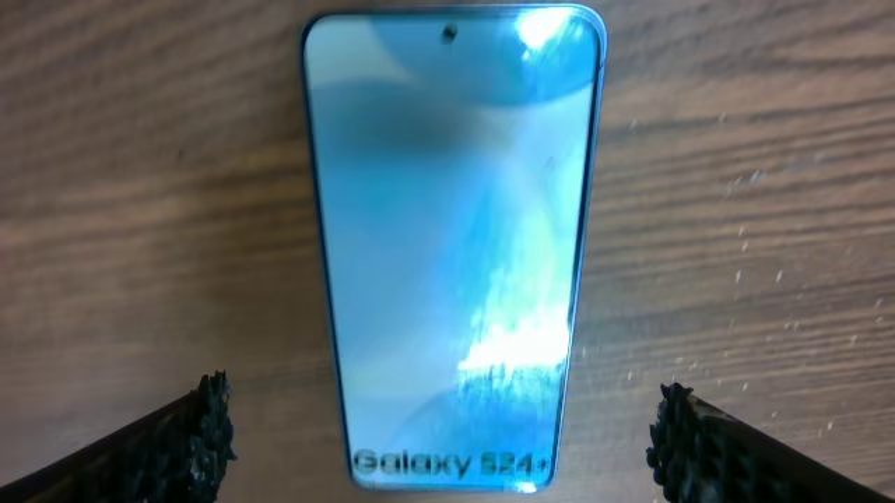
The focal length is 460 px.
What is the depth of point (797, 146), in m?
0.126
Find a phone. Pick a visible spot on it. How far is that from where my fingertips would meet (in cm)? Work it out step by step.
Where the fingertips would meet: at (444, 413), depth ≈ 9.5 cm
Phone: at (452, 90), depth ≈ 11.3 cm
Ahead = object depth − fingertip depth = 11.3 − 9.5 = 1.8 cm
Right of the fingertips ≈ 0.2 cm
Down from the fingertips ≈ -7.4 cm
Distance = √(ahead² + right² + down²) = √(1.8² + 0.2² + (-7.4)²) = 7.6 cm
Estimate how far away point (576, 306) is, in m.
0.146
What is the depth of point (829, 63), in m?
0.118
